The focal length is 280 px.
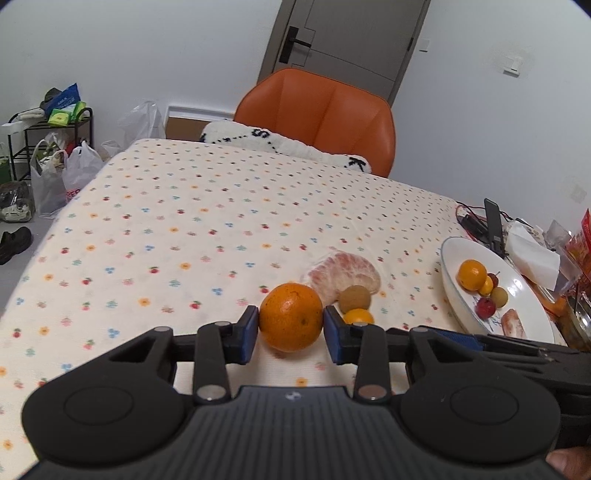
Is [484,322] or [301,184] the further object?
[301,184]

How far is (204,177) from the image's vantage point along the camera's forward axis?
0.330 meters

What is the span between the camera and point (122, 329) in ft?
0.485

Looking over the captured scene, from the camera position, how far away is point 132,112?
42.81 inches

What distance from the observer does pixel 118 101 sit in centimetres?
122.3

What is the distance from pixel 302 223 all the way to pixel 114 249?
19.6 cm

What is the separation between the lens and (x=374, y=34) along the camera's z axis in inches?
49.08

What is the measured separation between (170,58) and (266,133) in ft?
3.531

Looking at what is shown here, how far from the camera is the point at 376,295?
0.802ft

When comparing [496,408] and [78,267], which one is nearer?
[496,408]

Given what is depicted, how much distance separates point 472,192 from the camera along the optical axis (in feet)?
3.327

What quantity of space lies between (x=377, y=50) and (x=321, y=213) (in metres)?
1.610

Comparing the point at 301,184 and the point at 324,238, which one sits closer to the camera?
the point at 324,238

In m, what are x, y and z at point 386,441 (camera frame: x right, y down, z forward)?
(0.019, 0.039, 0.043)

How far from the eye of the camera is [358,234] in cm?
32.4

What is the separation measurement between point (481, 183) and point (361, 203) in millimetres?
937

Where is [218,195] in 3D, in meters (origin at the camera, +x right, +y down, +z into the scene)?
(-0.084, -0.059, 0.303)

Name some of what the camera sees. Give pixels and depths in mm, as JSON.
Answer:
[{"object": "dotted tablecloth", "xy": [192, 222], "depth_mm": 253}, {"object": "big orange", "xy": [291, 316], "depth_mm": 142}, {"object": "door", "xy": [344, 44], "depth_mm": 1284}]
